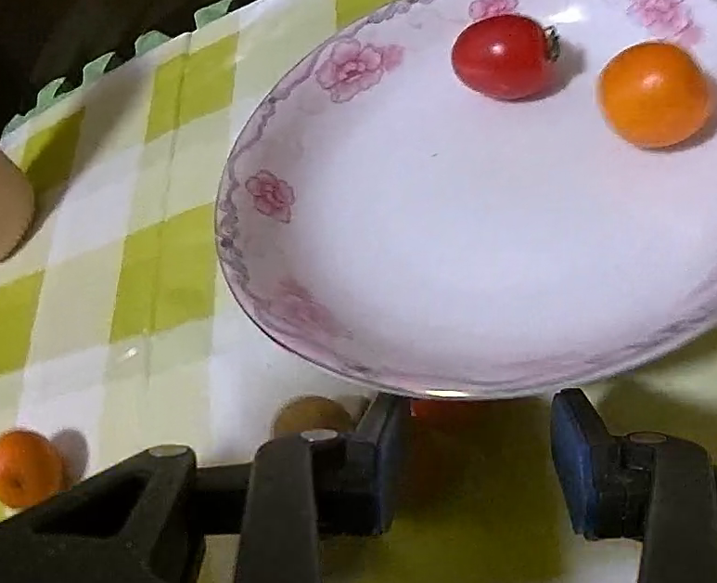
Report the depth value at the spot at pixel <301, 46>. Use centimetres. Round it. 32
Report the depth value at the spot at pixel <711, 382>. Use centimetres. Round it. 17
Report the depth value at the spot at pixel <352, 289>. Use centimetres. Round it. 21
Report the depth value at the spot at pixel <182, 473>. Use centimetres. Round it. 9
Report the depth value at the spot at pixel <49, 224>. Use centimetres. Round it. 34
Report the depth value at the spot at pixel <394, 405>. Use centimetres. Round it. 13
